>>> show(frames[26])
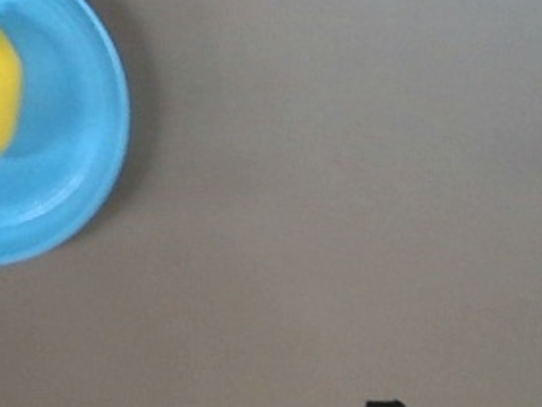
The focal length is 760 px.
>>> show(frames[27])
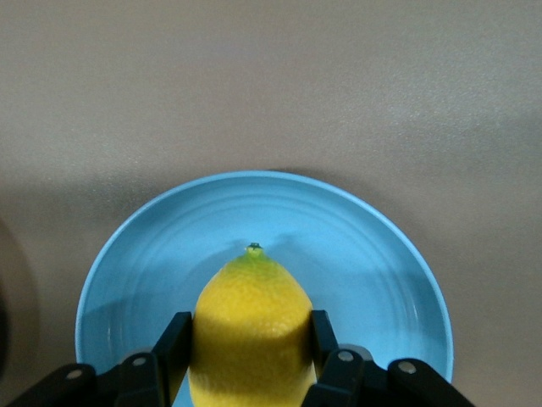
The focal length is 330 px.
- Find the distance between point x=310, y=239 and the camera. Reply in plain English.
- I'd estimate 17.1 cm.
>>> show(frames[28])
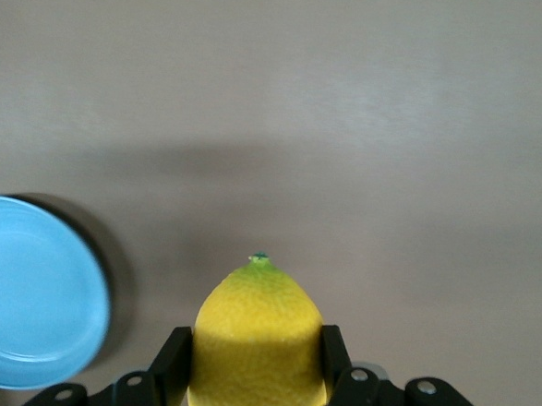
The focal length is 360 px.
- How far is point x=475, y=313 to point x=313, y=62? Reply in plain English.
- About 28.2 cm.
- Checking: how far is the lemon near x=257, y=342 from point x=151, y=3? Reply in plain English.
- My estimate is 29.9 cm.
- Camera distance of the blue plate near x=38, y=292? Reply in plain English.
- 34.8 cm or so.
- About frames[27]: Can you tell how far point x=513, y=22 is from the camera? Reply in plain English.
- About 16.0 cm.
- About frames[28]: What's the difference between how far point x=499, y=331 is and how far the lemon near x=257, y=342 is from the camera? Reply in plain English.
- Estimated 21.5 cm.
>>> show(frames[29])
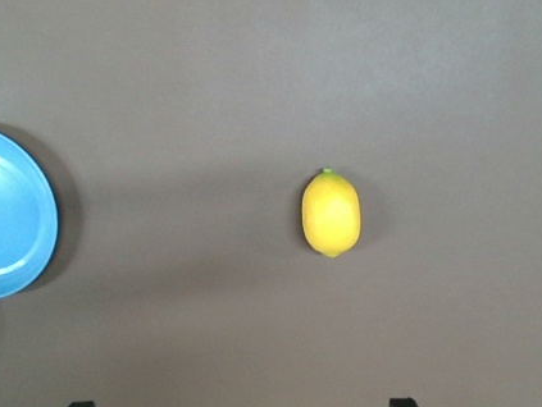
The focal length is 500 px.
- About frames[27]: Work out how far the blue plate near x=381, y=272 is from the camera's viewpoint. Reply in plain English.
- 16.8 cm or so.
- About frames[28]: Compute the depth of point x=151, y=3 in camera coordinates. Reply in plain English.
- The camera is 30.6 cm from point x=151, y=3.
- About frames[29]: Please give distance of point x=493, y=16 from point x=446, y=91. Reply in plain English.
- Roughly 8.6 cm.
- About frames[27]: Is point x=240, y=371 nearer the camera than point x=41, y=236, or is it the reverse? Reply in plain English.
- The closer one is point x=240, y=371.
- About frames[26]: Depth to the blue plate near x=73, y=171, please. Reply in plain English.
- Somewhere near 44.8 cm.
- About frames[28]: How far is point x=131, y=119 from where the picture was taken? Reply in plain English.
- It's roughly 32.4 cm from the lens.
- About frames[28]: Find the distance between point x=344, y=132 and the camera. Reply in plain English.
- Depth: 31.5 cm.
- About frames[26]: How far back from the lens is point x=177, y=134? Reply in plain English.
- Its depth is about 45.7 cm.
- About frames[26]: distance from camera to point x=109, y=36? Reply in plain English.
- The depth is 43.5 cm.
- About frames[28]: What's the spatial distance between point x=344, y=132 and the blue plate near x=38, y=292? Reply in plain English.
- That's roughly 32.9 cm.
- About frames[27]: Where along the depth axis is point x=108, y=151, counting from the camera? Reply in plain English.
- About 18.3 cm.
